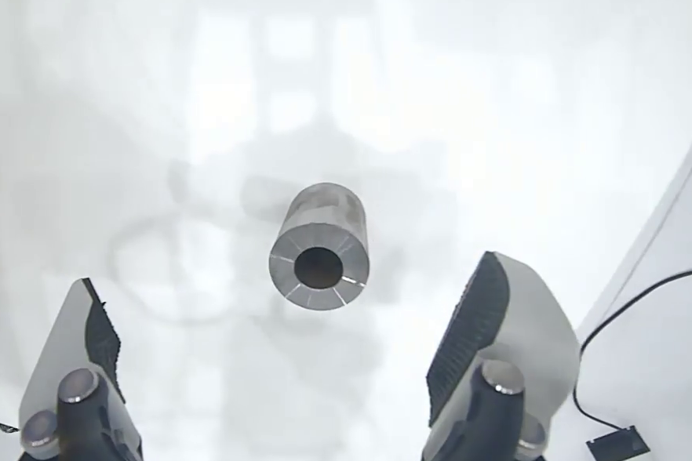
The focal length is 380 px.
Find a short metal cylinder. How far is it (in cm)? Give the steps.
Pixel: (322, 234)
Endpoints: (272, 246), (367, 246)
Size in the image = 367 − 272 = 95 px
Physical size ≈ 3.5 cm
Distance = focal length × physical size / size in the image = 380 × 3.5 / 95 = 14.0 cm
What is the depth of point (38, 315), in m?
0.244
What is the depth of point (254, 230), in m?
0.197
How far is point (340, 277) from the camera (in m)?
0.145
